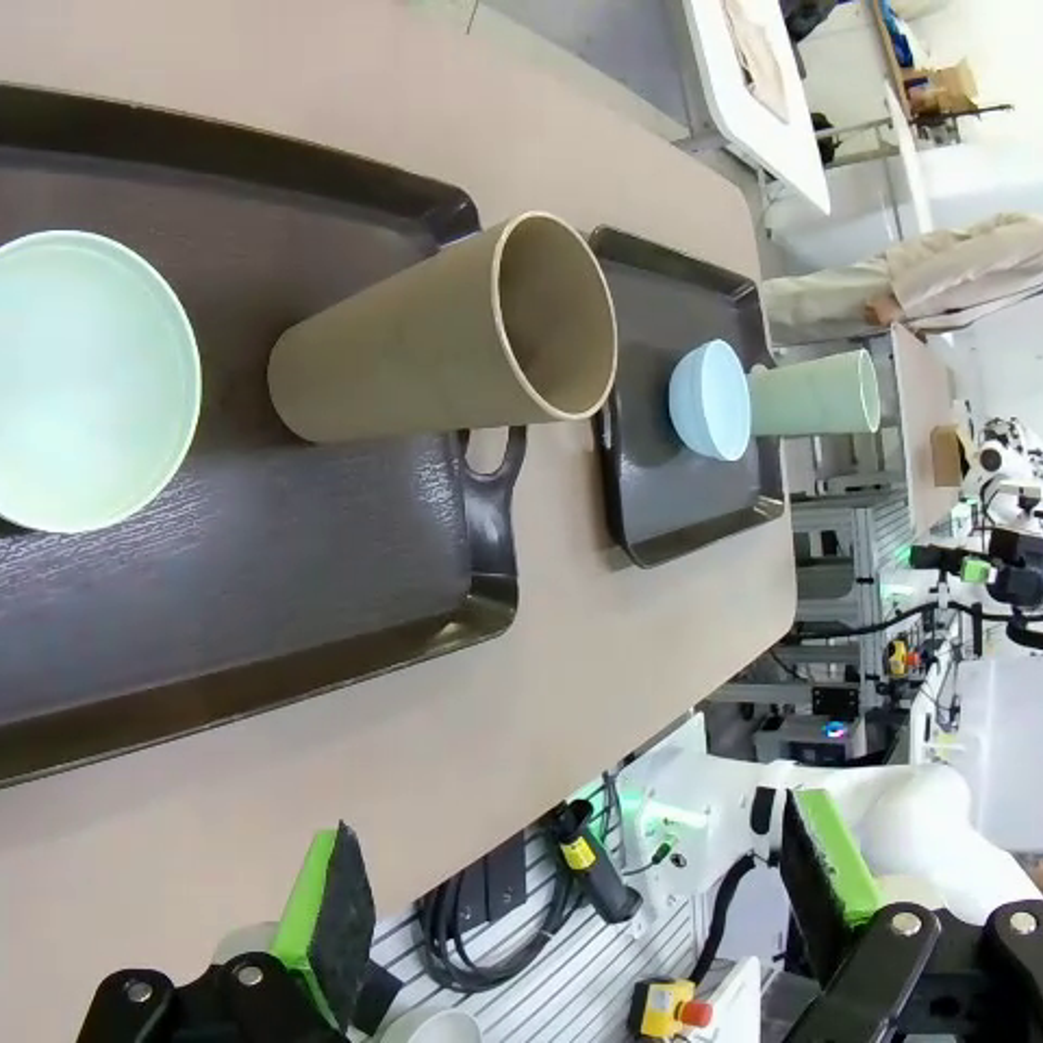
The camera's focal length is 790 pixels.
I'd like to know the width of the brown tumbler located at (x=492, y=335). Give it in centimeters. 7.3 centimeters.
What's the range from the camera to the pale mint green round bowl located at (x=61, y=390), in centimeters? 27.9 centimeters.
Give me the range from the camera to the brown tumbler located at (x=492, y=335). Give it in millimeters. 283 millimeters.
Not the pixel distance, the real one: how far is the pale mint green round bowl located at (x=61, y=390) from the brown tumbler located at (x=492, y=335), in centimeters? 17.8 centimeters.
